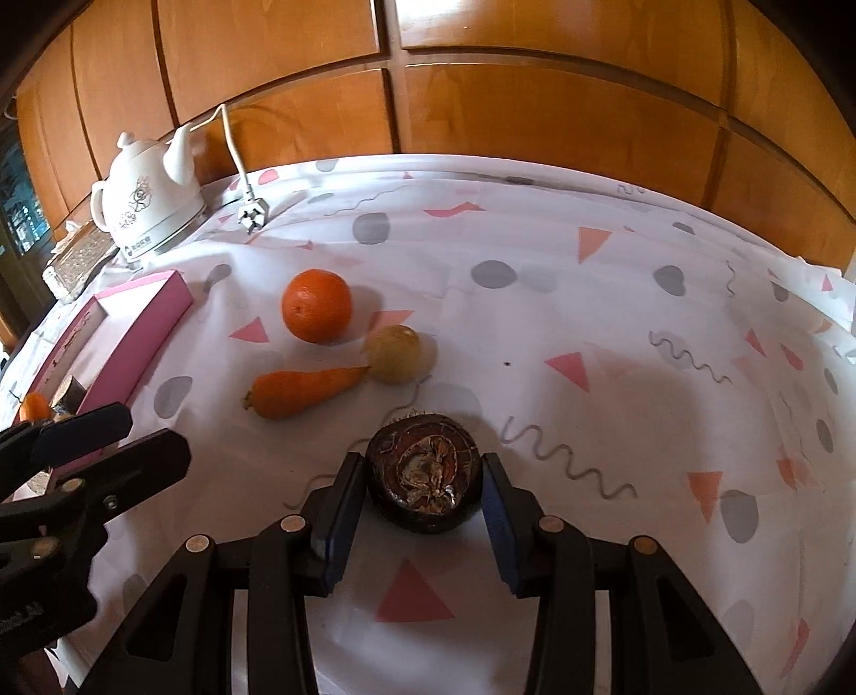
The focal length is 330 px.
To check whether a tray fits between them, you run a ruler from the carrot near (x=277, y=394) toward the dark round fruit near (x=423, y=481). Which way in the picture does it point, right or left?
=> right
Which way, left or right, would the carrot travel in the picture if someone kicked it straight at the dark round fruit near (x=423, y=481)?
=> right
